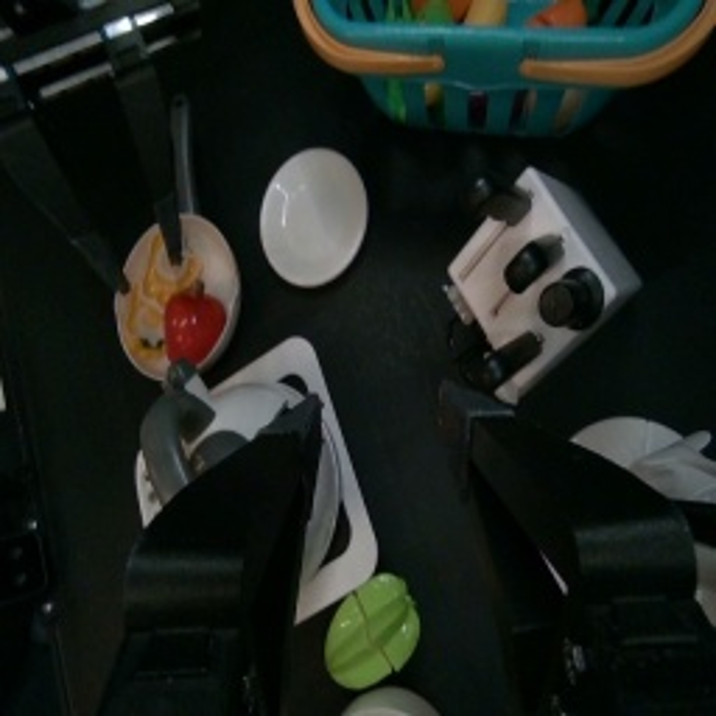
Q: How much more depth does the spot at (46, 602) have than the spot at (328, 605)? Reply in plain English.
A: Approximately 5.5 cm.
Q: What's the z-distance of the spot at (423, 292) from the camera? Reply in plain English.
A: Close to 37.9 cm.
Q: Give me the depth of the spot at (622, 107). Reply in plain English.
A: The spot at (622, 107) sits about 36.8 cm away.
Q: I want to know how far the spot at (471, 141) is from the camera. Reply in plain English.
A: I'd say 39.2 cm.
